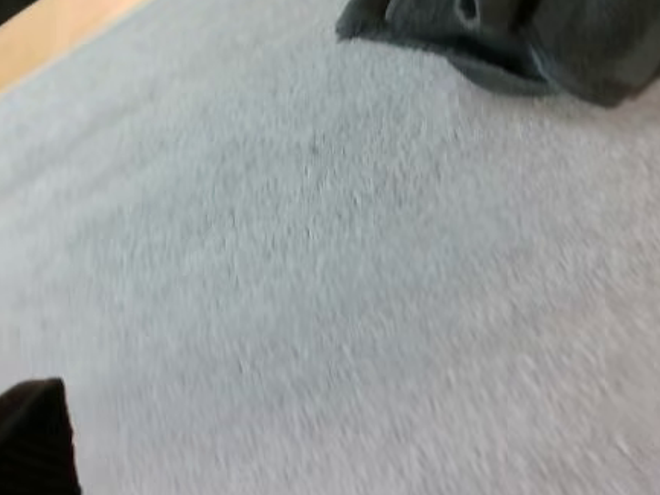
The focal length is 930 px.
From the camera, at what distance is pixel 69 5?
0.580m

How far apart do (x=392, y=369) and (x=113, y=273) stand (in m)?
0.186

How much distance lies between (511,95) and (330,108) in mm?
95

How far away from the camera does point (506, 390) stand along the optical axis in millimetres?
384

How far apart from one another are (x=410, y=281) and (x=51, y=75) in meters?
0.291

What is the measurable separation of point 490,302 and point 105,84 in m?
0.278

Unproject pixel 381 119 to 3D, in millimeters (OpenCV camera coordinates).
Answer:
(24, -61, 437)

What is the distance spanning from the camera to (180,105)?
50.8 centimetres

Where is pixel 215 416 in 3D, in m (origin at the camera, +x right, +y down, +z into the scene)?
(-0.057, 0.084, 0.465)

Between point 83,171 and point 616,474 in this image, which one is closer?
point 616,474

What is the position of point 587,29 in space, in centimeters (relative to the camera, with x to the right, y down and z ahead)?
(10.2, -8.7, 37.0)

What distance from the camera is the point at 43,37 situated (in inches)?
23.24

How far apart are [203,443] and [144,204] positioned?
136 millimetres

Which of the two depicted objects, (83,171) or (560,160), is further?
(83,171)

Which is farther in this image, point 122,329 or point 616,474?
point 122,329

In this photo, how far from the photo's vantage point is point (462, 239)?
0.405 meters

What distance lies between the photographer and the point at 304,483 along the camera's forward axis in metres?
0.431

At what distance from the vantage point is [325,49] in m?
0.461

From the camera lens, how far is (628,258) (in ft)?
1.197

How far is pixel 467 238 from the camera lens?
40.3cm
